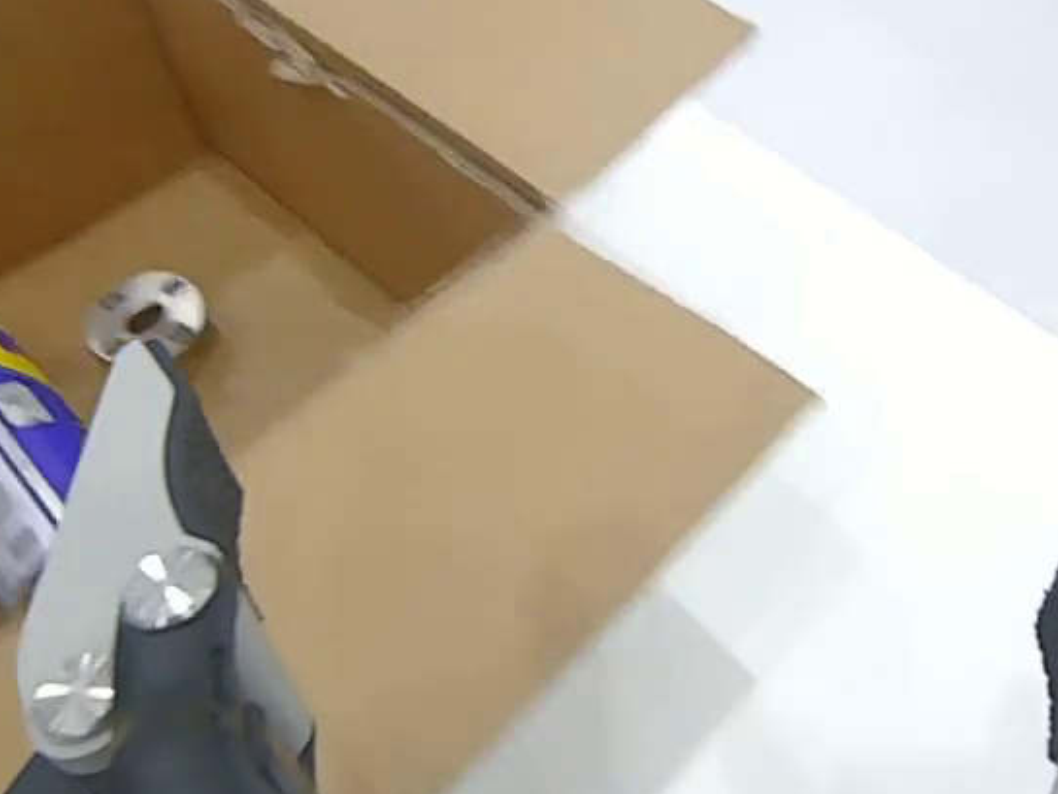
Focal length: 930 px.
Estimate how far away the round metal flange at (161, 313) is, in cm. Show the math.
Physical span: about 6.1 cm
Opposite edges: (89, 317), (209, 311)
Apparent span = sqrt((209 - 89)^2 + (317 - 311)^2) = 120 px
Depth = focal length * physical span / apparent span = 930 * 6.1 / 120 = 47.3 cm
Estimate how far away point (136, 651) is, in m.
0.083
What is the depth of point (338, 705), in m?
0.226
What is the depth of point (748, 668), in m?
0.393
